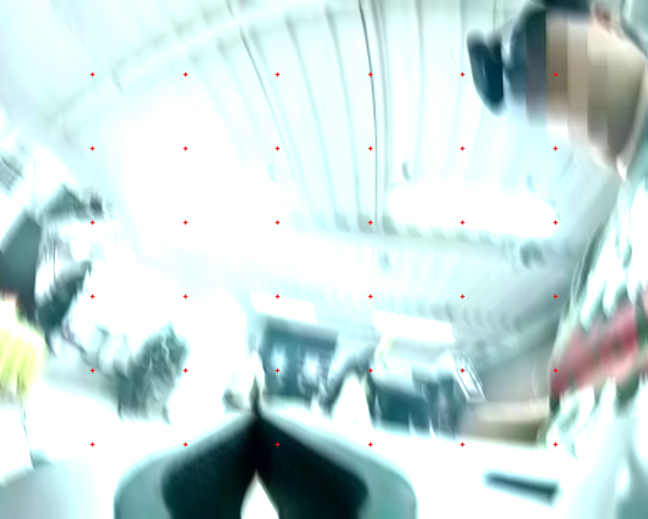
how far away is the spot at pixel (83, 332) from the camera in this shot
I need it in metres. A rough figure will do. About 3.7 meters
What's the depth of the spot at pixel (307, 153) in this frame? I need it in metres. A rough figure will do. About 2.1 meters
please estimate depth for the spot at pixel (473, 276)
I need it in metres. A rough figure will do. About 3.1 meters
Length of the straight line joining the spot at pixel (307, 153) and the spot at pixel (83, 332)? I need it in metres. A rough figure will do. About 5.8 meters
